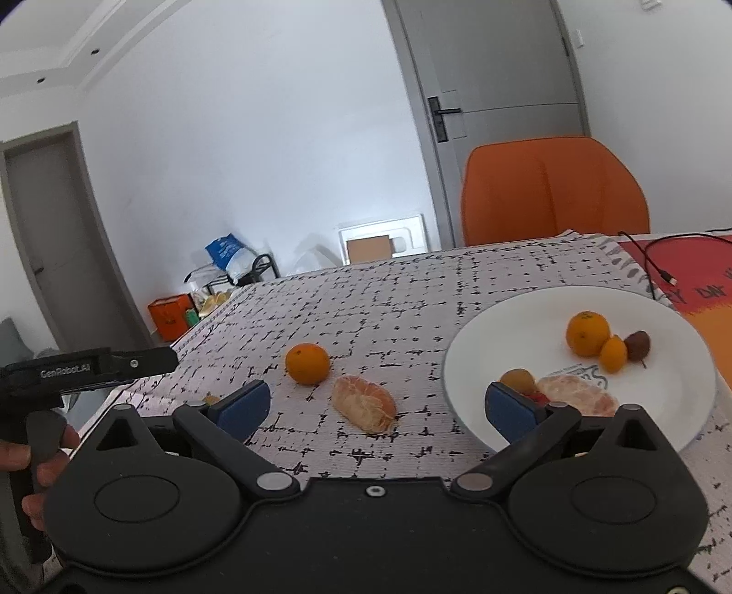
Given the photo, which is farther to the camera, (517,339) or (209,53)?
(209,53)

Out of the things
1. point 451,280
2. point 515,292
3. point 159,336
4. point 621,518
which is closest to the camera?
point 621,518

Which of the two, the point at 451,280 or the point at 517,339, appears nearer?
the point at 517,339

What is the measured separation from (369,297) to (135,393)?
34.9 cm

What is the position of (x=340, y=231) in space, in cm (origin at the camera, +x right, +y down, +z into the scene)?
(-19.5, -38.6, 184.5)

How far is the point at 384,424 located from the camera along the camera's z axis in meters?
0.239

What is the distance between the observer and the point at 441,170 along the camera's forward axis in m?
1.586

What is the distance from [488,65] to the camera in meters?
1.285

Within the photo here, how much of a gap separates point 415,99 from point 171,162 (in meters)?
1.613

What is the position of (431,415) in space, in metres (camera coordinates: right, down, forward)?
(0.041, 0.085, 0.242)

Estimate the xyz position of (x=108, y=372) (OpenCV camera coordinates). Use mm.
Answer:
(-165, 44, 160)

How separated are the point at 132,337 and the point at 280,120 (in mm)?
2067

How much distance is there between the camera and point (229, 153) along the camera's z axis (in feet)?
5.809

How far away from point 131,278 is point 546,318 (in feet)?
9.726

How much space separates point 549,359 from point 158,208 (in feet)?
8.409

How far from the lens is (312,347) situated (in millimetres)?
313

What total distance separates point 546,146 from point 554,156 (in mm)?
36

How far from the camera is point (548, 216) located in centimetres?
71.3

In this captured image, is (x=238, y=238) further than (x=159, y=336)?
No

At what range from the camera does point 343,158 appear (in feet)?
5.475

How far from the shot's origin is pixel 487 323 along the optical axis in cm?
27.7

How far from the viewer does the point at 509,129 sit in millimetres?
1411

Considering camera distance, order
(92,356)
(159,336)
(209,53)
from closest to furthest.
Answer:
1. (92,356)
2. (209,53)
3. (159,336)
